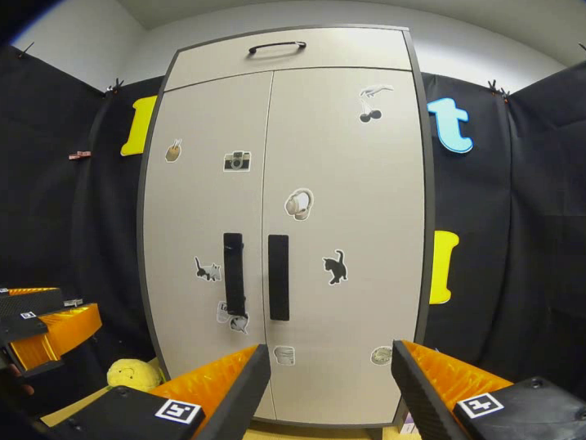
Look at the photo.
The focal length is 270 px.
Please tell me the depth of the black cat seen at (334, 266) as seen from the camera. 15.4 in
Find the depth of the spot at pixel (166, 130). 18.0 in
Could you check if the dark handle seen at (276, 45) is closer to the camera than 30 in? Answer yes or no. yes
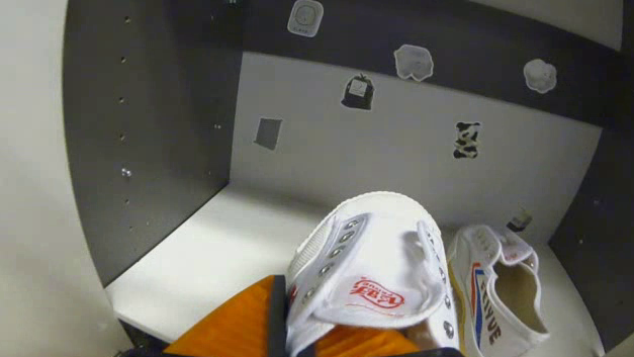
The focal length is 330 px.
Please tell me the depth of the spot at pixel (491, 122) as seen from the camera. 13.5 in
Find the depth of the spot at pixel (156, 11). 7.1 in
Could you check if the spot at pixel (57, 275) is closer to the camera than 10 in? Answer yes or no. yes
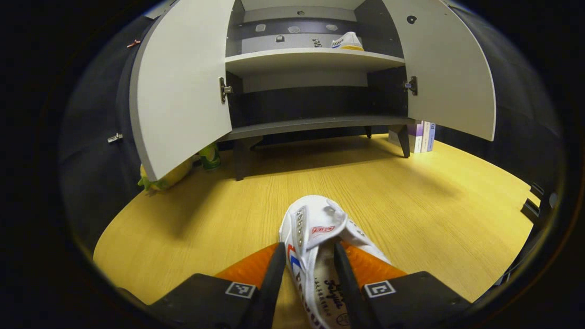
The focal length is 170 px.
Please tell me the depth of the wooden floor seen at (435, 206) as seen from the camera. 8.4 in
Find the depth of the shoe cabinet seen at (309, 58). 13.8 in
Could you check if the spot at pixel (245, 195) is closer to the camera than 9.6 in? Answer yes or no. no
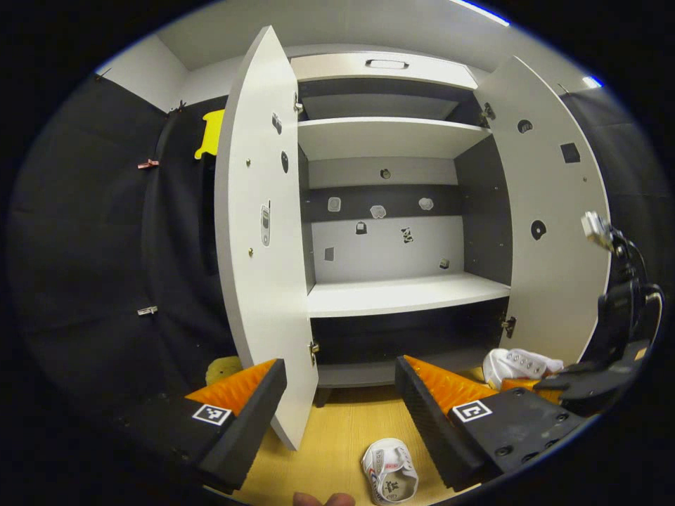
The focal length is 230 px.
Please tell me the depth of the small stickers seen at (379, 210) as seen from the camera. 26.5 in
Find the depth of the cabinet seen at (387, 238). 26.9 in
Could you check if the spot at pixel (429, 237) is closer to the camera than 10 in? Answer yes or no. no
